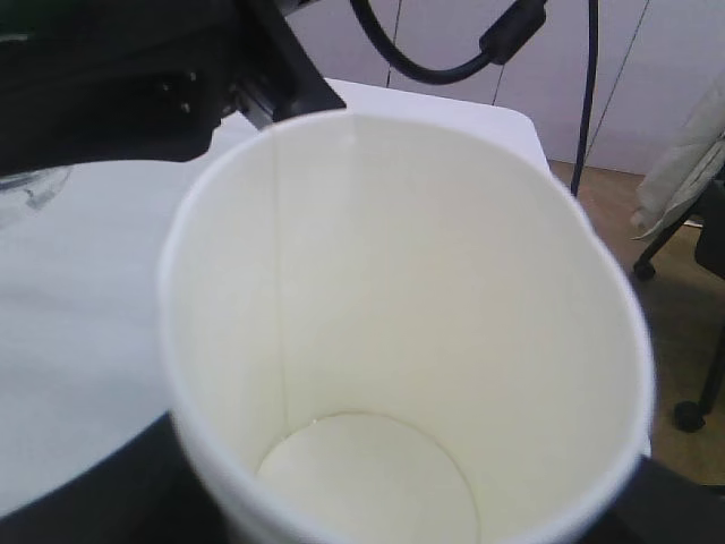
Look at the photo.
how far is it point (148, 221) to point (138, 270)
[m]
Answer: 0.043 m
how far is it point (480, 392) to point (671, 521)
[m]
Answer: 0.055 m
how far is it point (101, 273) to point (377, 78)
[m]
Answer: 1.778 m
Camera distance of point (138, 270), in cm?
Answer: 28.4 cm
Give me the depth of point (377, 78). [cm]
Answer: 193.7 cm
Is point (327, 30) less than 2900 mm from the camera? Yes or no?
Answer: yes
